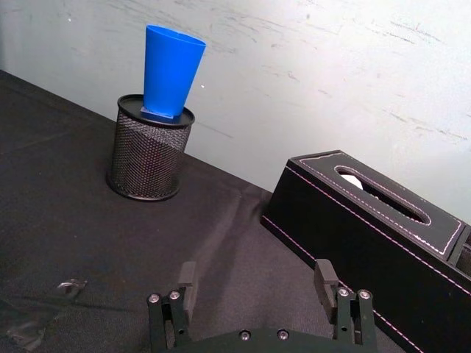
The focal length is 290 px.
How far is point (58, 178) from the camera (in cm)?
32.1
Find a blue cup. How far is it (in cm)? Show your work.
Pixel: (174, 53)
Edge pixels: (145, 66), (192, 81)
Apparent span = sqrt((192 - 145)^2 + (81 - 66)^2) = 49 px
Actual span ≈ 5.0 cm
Depth = focal length * actual span / apparent span = 290 * 5.0 / 49 = 29.6 cm
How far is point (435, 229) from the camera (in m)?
0.28
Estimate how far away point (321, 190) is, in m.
0.30
